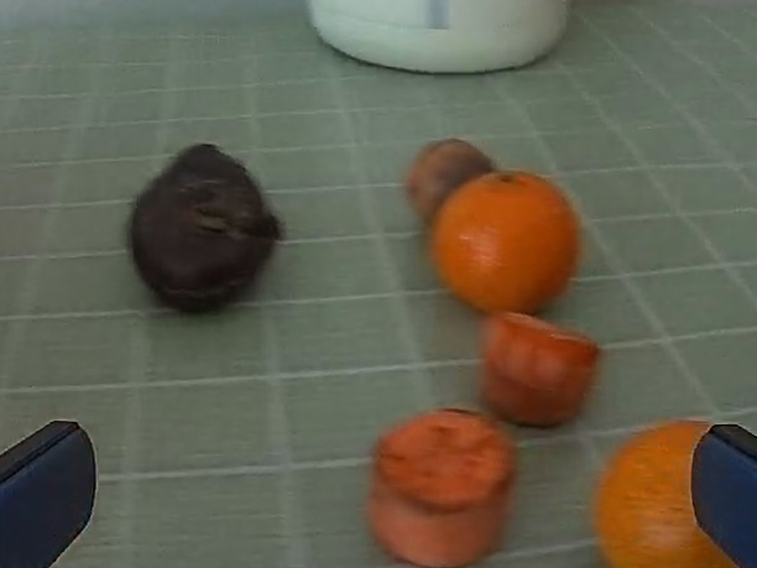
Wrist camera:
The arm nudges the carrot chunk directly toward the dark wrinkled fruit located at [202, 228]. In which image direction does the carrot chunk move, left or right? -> left
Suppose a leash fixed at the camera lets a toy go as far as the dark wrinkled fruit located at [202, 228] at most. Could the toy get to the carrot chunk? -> yes
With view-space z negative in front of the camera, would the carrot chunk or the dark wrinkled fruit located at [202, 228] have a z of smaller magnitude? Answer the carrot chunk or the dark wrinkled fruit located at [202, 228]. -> the carrot chunk
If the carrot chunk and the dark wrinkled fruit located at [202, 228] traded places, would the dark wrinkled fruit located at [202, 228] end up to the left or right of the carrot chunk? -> right
